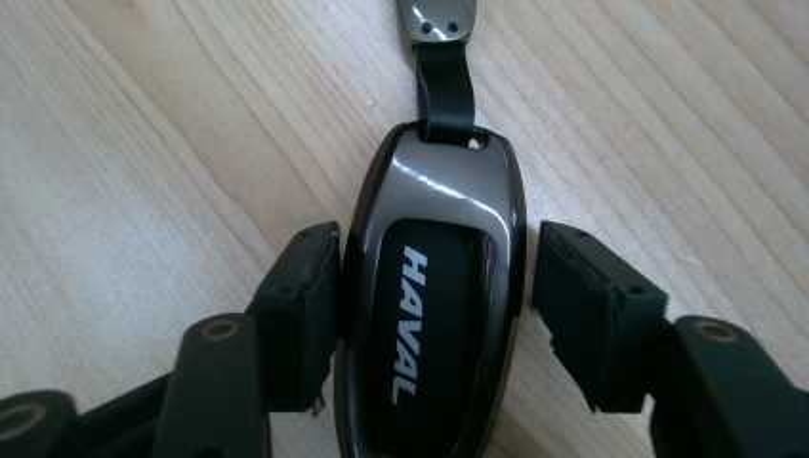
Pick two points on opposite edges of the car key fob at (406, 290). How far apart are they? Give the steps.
Physical span ≈ 3.6 cm
Edges: (341, 286), (522, 298)
Span in pixels = sqrt((522 - 341)^2 + (298 - 286)^2) = 181 px
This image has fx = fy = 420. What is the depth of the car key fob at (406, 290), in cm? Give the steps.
Distance from the camera = focal length * physical span / span in pixels = 420 * 3.6 / 181 = 8.4 cm
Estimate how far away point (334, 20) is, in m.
0.113
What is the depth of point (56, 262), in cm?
11.1
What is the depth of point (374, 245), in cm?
7.9
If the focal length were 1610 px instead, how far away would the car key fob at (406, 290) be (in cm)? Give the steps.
Distance from the camera = focal length * physical span / span in pixels = 1610 * 3.6 / 181 = 32.0 cm
